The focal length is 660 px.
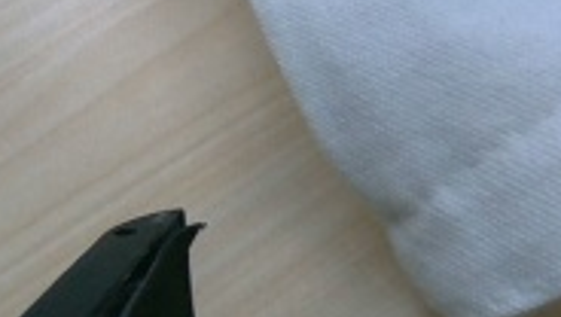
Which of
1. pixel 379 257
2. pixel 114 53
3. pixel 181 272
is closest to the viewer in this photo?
pixel 181 272

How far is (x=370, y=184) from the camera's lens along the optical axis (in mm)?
114

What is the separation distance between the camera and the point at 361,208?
5.24 inches

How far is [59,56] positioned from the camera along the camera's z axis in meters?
0.17

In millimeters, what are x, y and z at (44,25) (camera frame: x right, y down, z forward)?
(-60, -34, 181)

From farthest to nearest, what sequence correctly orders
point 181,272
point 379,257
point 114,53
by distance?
point 114,53, point 379,257, point 181,272

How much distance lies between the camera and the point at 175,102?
0.16 metres

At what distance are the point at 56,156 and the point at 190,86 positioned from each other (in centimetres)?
3.4

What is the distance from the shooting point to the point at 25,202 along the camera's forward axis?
15.2 cm

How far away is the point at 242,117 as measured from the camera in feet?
0.50

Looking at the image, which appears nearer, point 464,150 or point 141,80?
point 464,150

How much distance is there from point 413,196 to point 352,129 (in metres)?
0.02

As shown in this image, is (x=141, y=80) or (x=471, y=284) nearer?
(x=471, y=284)

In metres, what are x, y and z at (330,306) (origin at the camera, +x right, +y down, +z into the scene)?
(0.010, 0.028, 0.124)

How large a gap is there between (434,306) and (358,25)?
0.05m

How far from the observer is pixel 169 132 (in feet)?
0.50

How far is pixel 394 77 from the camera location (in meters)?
0.11

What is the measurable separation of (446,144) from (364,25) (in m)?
0.03

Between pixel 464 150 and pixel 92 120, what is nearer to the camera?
pixel 464 150

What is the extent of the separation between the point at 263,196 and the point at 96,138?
0.144 ft

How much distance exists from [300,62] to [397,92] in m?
0.02

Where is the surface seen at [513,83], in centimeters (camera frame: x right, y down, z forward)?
(3.7, -1.2, 10.1)

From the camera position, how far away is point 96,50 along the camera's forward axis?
0.566ft
